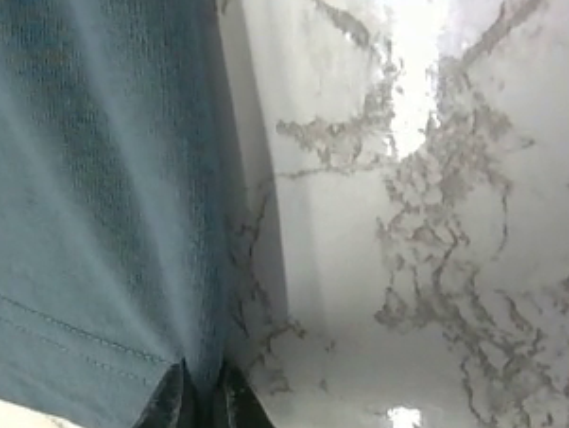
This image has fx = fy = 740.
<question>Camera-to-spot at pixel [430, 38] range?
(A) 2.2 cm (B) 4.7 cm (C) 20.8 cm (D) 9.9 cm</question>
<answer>D</answer>
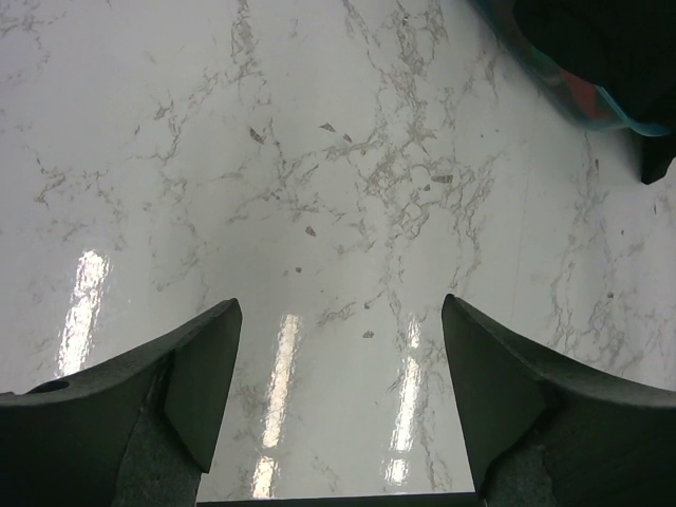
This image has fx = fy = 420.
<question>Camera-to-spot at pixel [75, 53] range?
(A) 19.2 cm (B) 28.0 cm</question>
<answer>B</answer>
